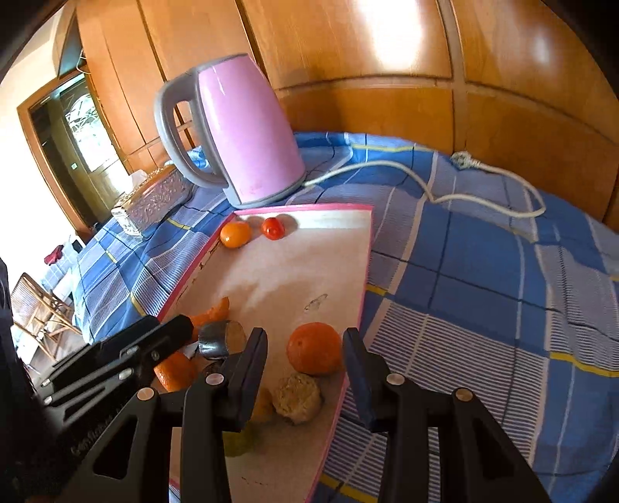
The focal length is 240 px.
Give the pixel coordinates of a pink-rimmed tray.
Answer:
(362, 270)

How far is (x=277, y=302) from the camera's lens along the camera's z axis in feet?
0.72

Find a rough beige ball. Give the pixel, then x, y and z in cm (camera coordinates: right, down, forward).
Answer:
[297, 399], at (-0.4, 8.0, 13.1)

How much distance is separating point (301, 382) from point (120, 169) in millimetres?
3716

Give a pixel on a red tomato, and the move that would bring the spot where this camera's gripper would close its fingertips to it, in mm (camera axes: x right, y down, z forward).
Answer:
(273, 228), offset (-37, -83, 143)

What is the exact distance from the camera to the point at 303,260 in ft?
0.82

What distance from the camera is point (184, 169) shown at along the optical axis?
269 millimetres

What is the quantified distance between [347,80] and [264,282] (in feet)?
1.28

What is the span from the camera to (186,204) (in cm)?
47.5

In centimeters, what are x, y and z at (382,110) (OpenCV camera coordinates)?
(14.3, -28.8, 34.3)

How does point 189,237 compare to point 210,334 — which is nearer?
point 210,334

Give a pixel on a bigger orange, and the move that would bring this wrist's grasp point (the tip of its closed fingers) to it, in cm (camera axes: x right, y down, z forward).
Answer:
(314, 348), offset (0.6, 1.5, 1.8)

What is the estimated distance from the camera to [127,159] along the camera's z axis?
98.1 cm

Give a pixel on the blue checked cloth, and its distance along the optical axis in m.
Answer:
(484, 290), 0.179 m

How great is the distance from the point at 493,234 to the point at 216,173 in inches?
14.98

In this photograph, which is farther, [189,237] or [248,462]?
[189,237]

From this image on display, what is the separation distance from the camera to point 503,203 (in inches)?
9.19

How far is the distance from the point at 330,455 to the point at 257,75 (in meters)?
0.42

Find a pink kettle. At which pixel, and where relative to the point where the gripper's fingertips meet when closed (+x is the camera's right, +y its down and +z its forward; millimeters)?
(240, 132), offset (-87, -222, 146)

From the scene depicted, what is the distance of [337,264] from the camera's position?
0.767 ft

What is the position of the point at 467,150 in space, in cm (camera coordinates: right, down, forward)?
(28.9, -21.0, 30.8)

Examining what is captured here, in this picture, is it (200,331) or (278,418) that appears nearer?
(278,418)

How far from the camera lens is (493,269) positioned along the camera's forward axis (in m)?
0.19
